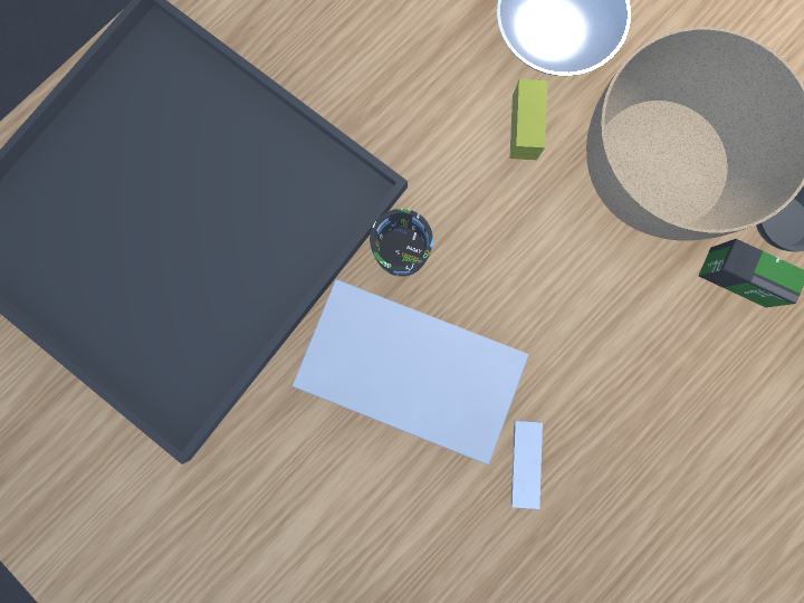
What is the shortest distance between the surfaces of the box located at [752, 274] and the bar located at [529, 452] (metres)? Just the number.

0.20

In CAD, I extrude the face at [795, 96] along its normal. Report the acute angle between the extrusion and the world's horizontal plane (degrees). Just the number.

1

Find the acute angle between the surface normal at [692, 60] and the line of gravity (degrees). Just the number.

79

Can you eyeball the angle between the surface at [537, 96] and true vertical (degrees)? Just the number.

90

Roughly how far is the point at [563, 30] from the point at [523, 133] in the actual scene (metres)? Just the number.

0.13

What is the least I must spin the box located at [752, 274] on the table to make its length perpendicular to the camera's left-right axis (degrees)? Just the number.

59

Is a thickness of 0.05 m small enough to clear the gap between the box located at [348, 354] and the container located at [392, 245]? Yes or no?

no

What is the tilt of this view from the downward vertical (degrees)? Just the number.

6

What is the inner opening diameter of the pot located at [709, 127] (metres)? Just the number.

0.16

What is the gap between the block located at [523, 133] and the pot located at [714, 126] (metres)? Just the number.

0.03

